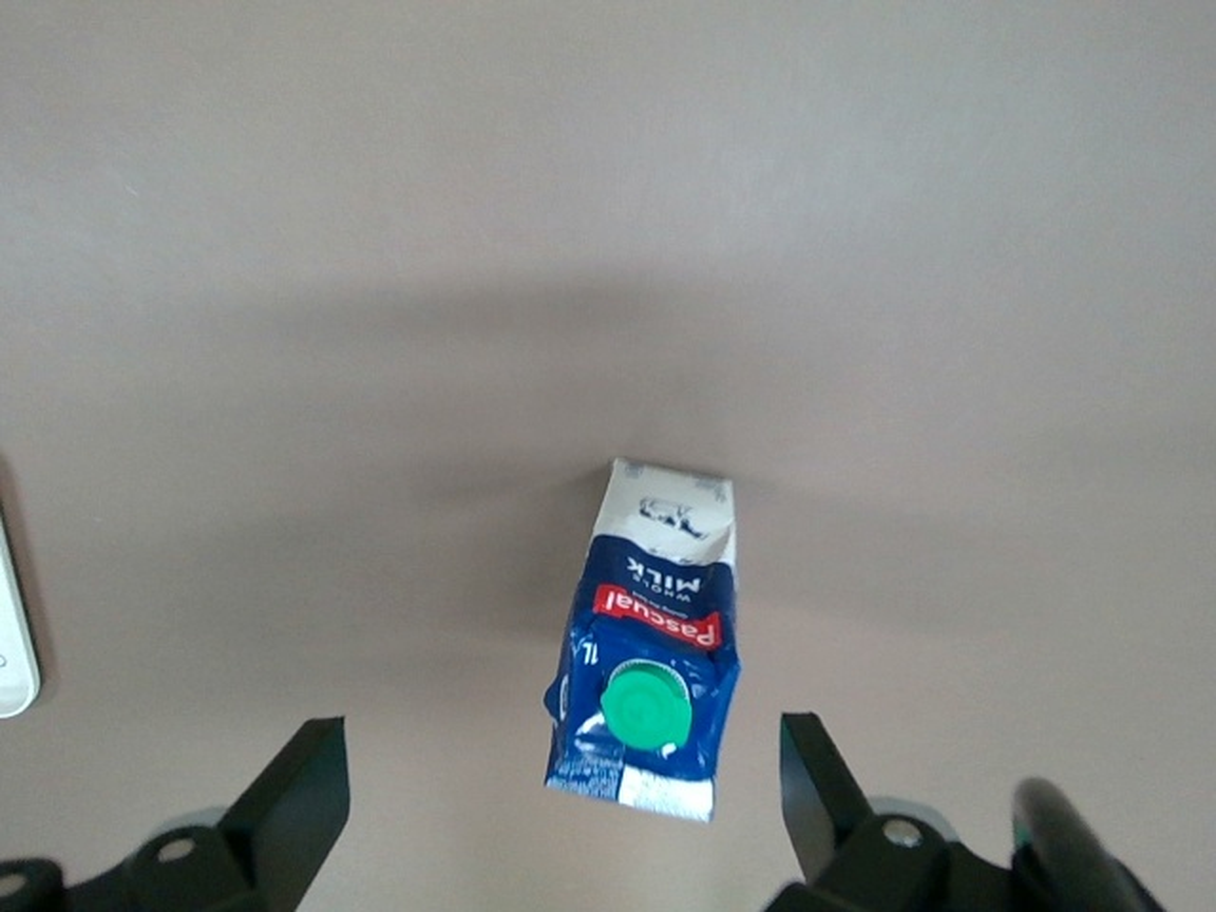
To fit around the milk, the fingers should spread 7.4 centimeters.
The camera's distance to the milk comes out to 29.7 centimeters.
